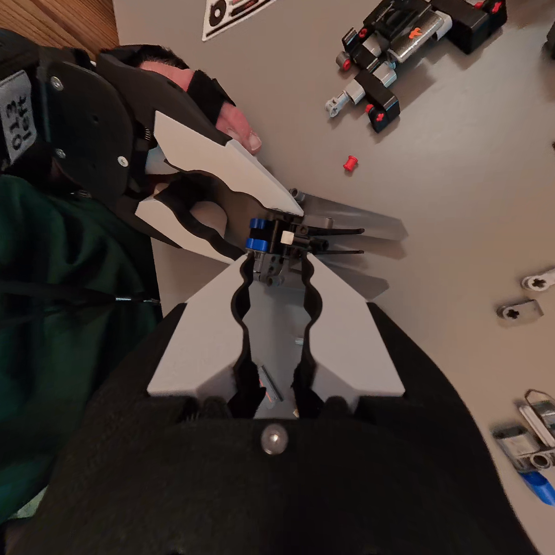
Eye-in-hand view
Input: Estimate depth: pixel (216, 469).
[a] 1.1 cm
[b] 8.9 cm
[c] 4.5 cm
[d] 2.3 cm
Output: c
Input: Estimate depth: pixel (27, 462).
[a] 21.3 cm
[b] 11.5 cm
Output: a
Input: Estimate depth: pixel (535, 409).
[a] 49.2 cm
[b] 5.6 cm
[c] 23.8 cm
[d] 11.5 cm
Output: d
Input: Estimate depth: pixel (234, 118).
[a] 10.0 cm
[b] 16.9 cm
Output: b
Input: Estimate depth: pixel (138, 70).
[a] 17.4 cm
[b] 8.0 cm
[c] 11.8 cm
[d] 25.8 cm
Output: c
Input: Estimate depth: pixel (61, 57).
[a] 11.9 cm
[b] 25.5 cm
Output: a
